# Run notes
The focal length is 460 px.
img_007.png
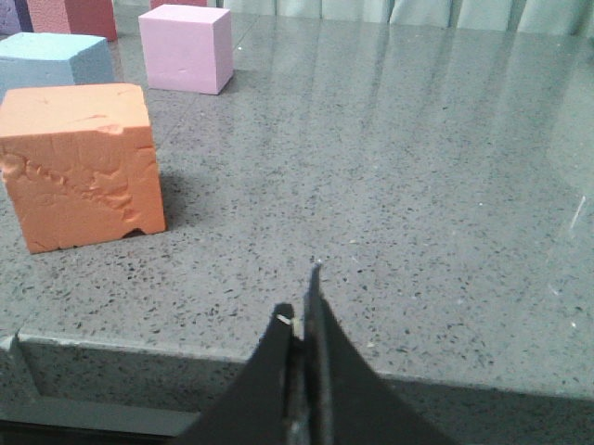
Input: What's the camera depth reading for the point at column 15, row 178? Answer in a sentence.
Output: The depth of the point at column 15, row 178 is 19.7 cm.
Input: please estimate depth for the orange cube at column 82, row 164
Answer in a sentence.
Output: In camera coordinates, the orange cube at column 82, row 164 has a depth of 20.4 cm.
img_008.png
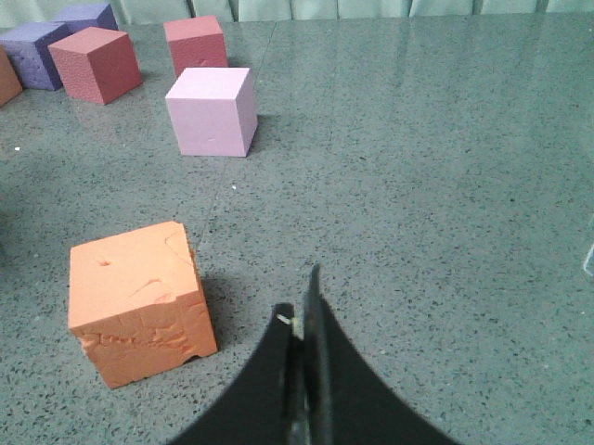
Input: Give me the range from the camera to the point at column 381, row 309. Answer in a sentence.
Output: The point at column 381, row 309 sits 29.1 cm from the camera.
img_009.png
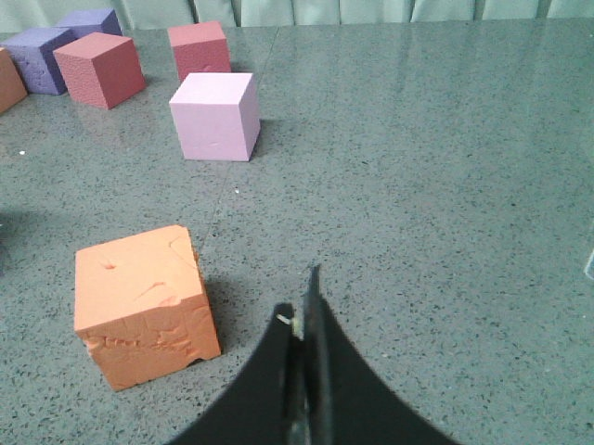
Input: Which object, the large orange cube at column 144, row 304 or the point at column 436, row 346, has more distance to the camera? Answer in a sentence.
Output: In terms of distance to the camera, between the large orange cube at column 144, row 304 and the point at column 436, row 346 the larger belongs to the point at column 436, row 346.
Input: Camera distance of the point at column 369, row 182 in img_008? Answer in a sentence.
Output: The range from the camera to the point at column 369, row 182 in img_008 is 38.7 cm.
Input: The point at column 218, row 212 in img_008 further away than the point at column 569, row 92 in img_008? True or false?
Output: false
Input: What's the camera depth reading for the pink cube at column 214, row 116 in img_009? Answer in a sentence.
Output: The distance from the camera to the pink cube at column 214, row 116 in img_009 is 40.0 cm.
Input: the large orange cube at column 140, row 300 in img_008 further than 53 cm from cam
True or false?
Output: false
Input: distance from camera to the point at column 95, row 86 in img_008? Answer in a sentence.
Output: From where the picture was taken, the point at column 95, row 86 in img_008 is about 50.2 cm away.
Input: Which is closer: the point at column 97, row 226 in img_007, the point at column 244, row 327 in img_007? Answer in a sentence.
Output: Of the point at column 97, row 226 in img_007 and the point at column 244, row 327 in img_007, the shallower in depth is the point at column 244, row 327 in img_007.
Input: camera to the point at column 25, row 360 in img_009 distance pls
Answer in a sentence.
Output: In camera coordinates, the point at column 25, row 360 in img_009 has a depth of 28.2 cm.
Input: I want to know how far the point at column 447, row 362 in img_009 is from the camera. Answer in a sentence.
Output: From the lens, the point at column 447, row 362 in img_009 is about 26.4 cm away.
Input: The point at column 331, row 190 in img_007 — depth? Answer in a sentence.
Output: From the look of it, the point at column 331, row 190 in img_007 is 28.1 cm from the camera.
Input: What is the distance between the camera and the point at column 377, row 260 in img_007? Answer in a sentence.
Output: In camera coordinates, the point at column 377, row 260 in img_007 has a depth of 22.7 cm.
